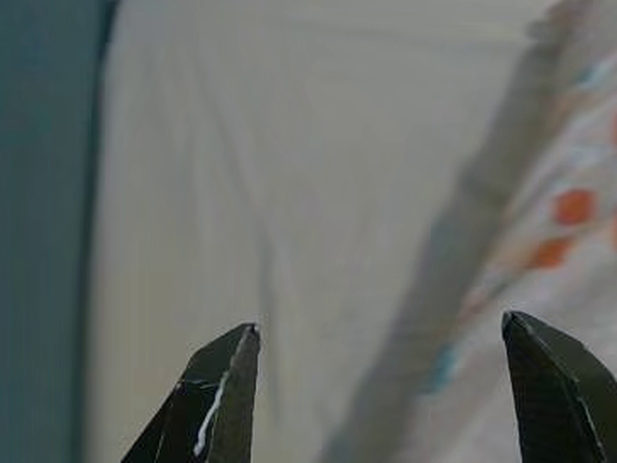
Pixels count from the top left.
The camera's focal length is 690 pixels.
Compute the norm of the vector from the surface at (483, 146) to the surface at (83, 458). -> about 41.2 centimeters
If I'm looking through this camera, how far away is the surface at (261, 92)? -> about 66.9 centimeters
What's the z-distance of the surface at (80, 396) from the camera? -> about 43.4 centimeters
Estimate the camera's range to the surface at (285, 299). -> about 49.6 centimeters
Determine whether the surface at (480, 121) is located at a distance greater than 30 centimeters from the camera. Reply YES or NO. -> YES
